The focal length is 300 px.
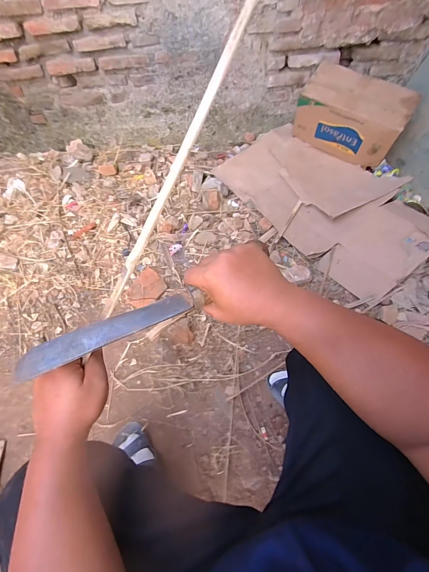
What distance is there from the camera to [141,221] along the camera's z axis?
1.148 m

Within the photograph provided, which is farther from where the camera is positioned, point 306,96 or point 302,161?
point 302,161

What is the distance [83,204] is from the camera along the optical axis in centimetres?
127.7

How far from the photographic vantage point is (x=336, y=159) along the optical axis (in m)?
1.230

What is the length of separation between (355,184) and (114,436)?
1216mm

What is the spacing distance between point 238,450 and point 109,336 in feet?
1.918

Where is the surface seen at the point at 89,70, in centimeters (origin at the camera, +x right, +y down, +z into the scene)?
(-54.5, -94.0, 129.0)

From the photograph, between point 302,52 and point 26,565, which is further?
point 302,52

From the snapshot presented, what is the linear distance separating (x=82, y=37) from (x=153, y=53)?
0.285m

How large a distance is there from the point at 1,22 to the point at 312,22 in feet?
4.018

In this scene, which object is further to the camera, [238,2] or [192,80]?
[192,80]

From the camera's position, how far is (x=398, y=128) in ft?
3.486

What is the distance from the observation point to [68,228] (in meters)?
1.204

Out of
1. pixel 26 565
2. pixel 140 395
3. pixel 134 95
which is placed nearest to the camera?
pixel 26 565

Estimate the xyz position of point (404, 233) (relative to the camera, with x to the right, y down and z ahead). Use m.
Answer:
(0.659, -0.181, 1.019)

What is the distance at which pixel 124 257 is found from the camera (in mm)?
1135

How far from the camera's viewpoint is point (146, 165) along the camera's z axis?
142.0 cm

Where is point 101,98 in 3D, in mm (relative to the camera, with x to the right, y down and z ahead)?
(-520, -865, 1366)

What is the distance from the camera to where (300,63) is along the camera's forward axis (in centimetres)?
126.9

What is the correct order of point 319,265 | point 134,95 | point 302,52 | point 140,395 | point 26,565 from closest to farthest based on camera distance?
1. point 26,565
2. point 140,395
3. point 319,265
4. point 302,52
5. point 134,95

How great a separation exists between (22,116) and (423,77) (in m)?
1.749

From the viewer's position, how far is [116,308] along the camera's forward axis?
3.389 ft

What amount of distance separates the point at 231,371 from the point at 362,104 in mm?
1072
